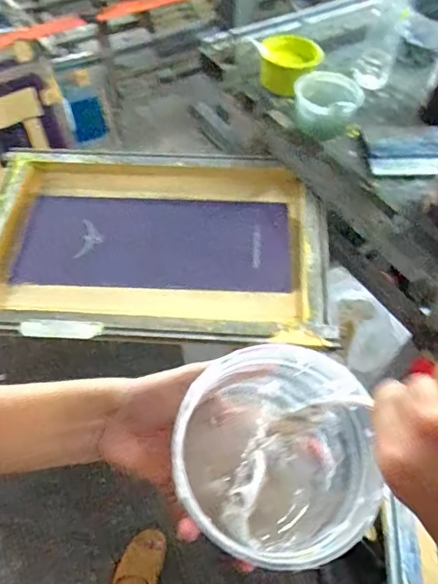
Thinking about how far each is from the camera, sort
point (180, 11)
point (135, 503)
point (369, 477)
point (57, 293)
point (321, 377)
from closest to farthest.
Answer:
point (369, 477) < point (321, 377) < point (57, 293) < point (135, 503) < point (180, 11)

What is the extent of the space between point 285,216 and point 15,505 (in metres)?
1.10

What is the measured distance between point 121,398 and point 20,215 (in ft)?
2.47

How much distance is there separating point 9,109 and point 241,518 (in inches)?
66.95

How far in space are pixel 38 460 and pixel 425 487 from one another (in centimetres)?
27.5

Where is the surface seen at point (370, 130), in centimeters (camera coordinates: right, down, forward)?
(27.9, -29.6, 88.3)

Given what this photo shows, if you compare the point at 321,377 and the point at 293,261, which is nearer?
the point at 321,377

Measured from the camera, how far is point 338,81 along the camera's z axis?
899mm

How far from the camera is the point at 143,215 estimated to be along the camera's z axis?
944mm

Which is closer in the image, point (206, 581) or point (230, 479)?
point (230, 479)

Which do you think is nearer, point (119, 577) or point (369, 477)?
point (369, 477)

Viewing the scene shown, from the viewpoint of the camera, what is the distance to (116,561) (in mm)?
1256

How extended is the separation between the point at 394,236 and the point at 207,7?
82.27 inches

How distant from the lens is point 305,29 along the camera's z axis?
114.0 centimetres

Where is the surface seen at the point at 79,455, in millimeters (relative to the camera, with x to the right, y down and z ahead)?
(-102, 120, 355)

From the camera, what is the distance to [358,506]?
0.29 m

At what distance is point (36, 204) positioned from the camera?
3.246 ft

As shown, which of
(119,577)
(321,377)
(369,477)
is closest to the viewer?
(369,477)

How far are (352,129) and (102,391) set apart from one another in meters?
0.73

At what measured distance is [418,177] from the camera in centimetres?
82.7

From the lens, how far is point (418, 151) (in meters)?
0.86

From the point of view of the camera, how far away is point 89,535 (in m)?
1.31

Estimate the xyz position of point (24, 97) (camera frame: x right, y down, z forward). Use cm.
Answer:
(-66.2, -66.2, 164.0)
